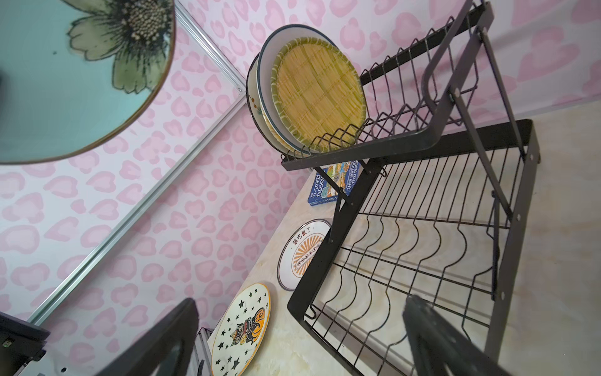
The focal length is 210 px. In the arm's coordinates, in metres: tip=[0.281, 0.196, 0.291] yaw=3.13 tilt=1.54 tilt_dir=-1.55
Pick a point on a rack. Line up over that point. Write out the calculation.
Rack: at (426, 232)
Going straight down, the gripper lands: below the image
Offset right in the image ≈ 0.067 m
Offset up in the image ≈ 0.232 m
Image right, in the arm's axes = (cos(yaw), sin(yaw)) = (cos(3.13), sin(3.13)) = (-1.000, 0.012)
Image up, in the arm's axes = (-sin(yaw), cos(yaw)) = (-0.012, -1.000)
Move = offset right × image right + offset up × image up = 0.067 × (-1.000, 0.012) + 0.232 × (-0.012, -1.000) = (-0.070, -0.231) m
Goal = tip + move = (0.281, 0.196) + (-0.070, -0.231) = (0.211, -0.035) m
Length of the move = √((-0.070)² + (-0.231)²) = 0.241 m
Lined up to begin with (within 0.02 m)? 0.241 ≥ 0.02, so no
